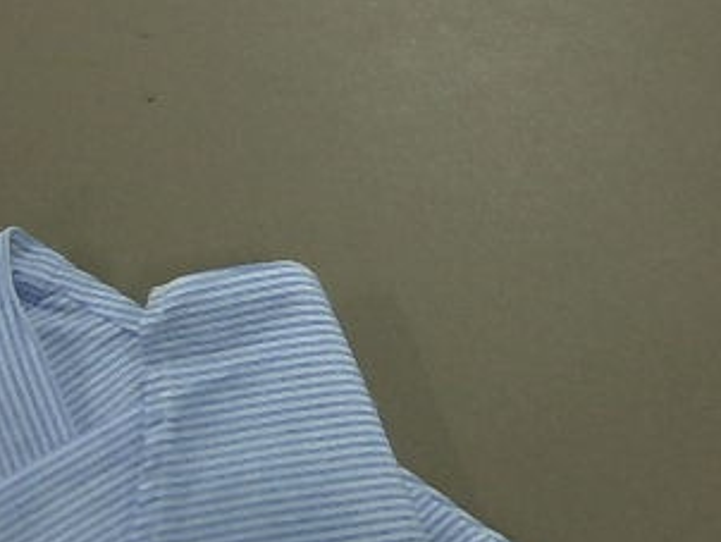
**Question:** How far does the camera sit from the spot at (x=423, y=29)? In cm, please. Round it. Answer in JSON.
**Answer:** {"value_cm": 31}

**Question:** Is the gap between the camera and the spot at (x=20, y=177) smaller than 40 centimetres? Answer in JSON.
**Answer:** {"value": true}

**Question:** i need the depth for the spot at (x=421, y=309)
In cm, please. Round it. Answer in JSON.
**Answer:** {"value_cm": 29}

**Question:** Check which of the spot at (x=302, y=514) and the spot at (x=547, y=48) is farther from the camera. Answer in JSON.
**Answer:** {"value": "spot at (x=547, y=48)"}

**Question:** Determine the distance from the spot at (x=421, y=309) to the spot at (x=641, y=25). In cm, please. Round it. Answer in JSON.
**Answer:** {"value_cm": 11}

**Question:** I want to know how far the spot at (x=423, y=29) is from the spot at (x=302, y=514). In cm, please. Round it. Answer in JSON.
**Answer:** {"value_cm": 14}

